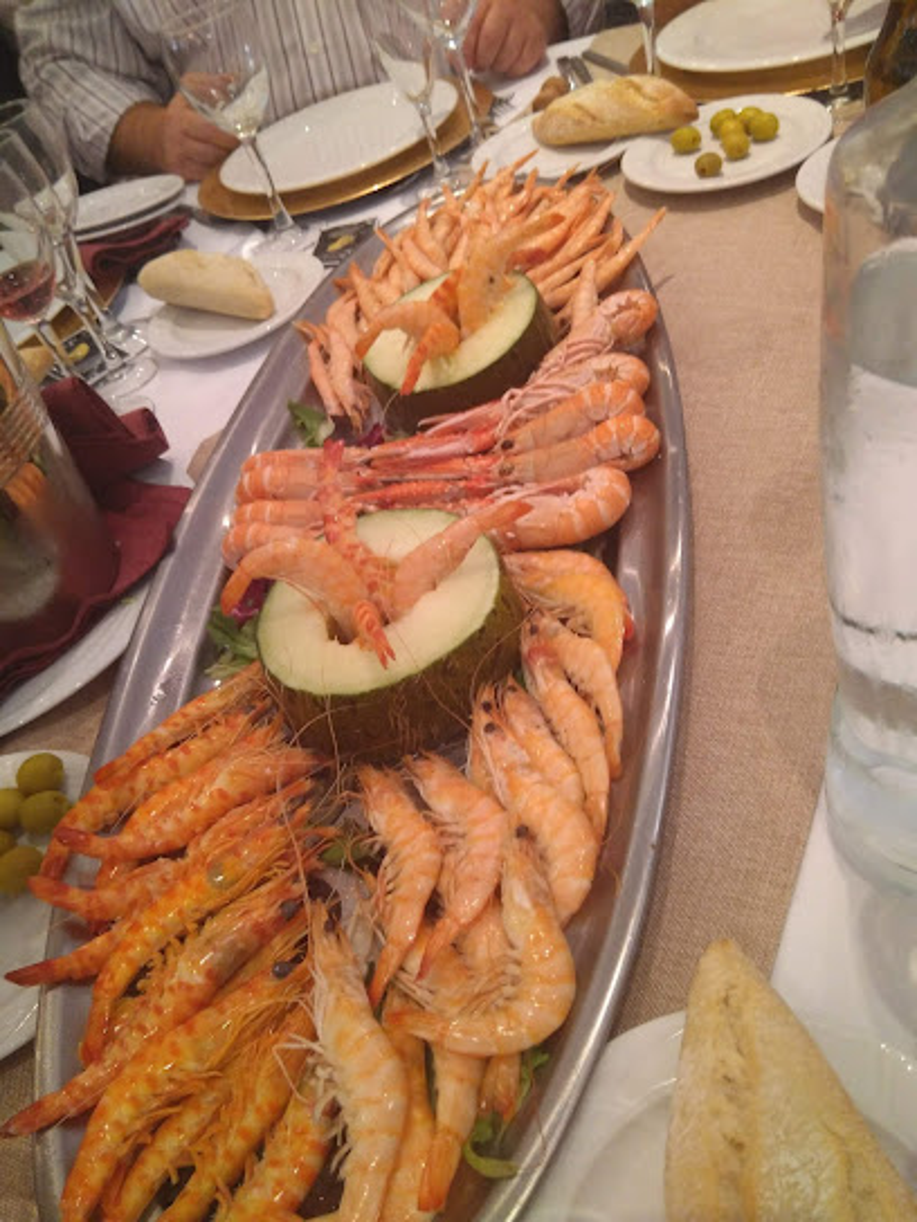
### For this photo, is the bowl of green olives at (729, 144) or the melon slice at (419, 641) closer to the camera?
The nearer one is the melon slice.

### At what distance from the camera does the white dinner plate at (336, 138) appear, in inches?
About 53 inches.

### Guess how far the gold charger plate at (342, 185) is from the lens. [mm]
That's 1253 millimeters.

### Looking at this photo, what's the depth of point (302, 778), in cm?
Point (302, 778) sits about 74 centimeters away.

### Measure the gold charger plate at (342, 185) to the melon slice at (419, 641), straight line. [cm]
That's roughly 69 centimeters.

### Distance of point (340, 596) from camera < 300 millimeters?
Nope

